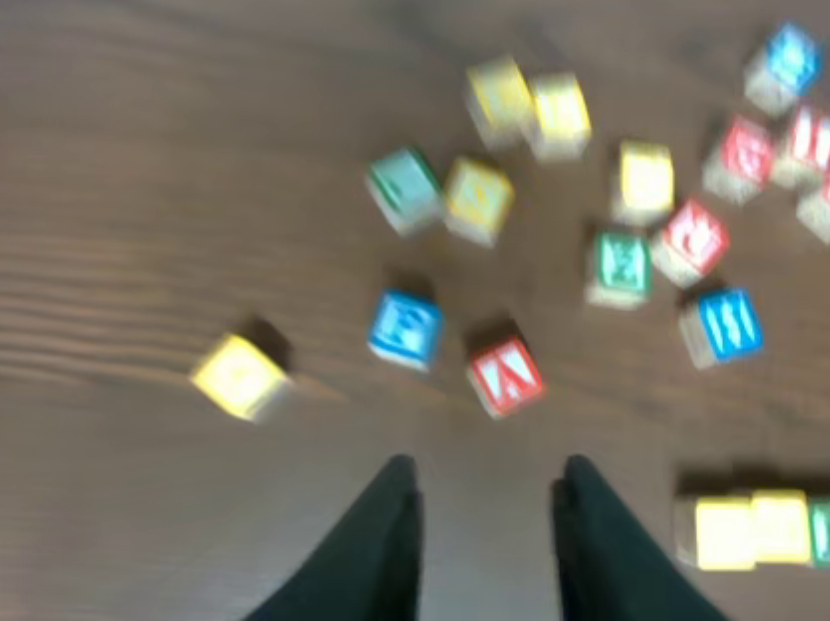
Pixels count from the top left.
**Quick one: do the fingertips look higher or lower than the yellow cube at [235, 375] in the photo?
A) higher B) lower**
B

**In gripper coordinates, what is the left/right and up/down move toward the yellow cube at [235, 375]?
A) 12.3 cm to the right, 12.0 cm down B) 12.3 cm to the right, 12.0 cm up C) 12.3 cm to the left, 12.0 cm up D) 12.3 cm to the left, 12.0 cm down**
D

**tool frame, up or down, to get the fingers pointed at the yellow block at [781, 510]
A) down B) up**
A

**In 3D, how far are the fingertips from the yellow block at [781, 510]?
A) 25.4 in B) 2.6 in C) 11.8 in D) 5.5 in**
C

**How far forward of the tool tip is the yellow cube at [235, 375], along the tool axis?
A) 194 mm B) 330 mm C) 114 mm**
A

